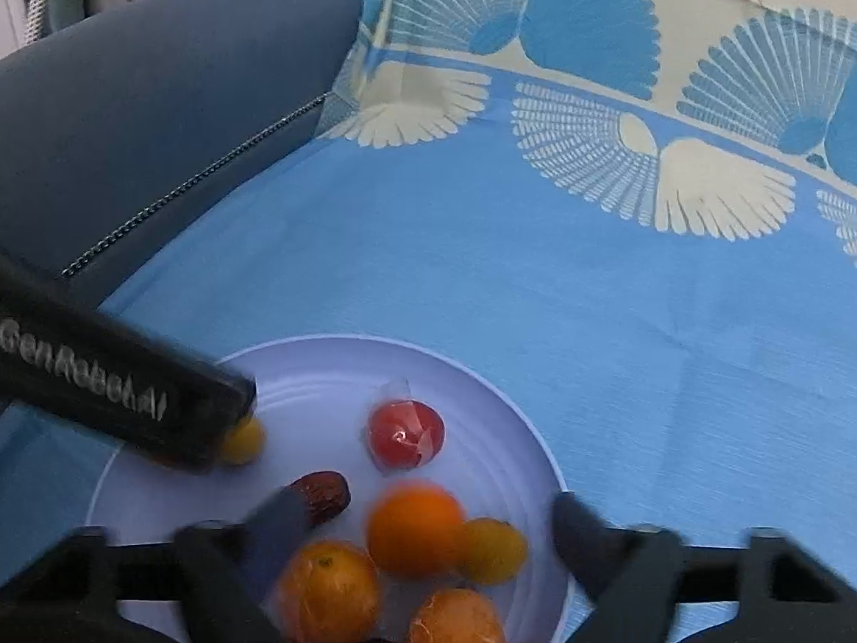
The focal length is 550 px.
Filling the blank in 'the date is to the ___ of the yellow fruit @ (496, 551)', which word makes it true, right or left?
left

To slide the yellow fruit @ (496, 551) away from the date, which way should I push it, right or left, from the camera's view?
right

